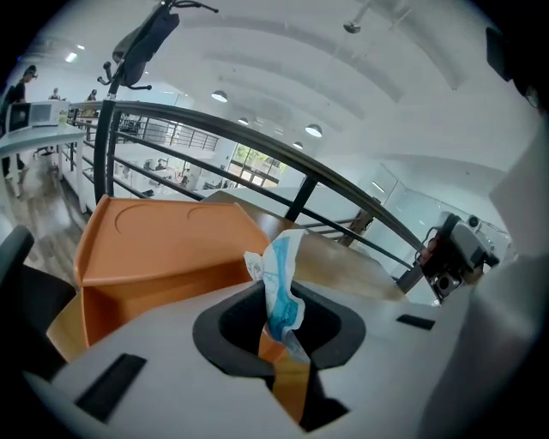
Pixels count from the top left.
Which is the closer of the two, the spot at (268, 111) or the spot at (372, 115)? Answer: Of the spot at (268, 111) and the spot at (372, 115), the lower depth value goes to the spot at (372, 115).
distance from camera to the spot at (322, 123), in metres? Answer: The spot at (322, 123) sits 4.38 m from the camera.
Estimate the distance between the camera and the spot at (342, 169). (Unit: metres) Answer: The estimated depth of the spot at (342, 169) from the camera is 4.29 m.
